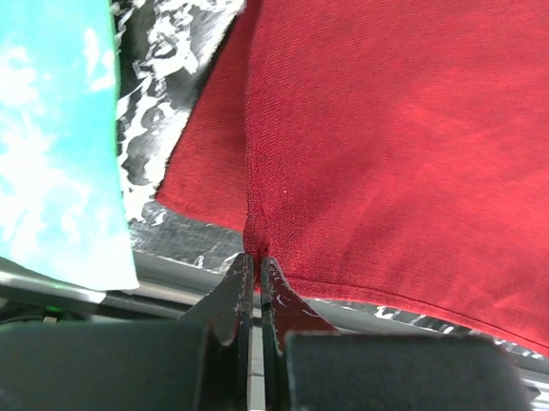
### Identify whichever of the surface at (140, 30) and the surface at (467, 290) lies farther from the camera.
surface at (467, 290)

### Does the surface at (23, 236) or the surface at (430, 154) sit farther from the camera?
surface at (430, 154)

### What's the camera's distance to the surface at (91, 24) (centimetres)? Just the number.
13.5

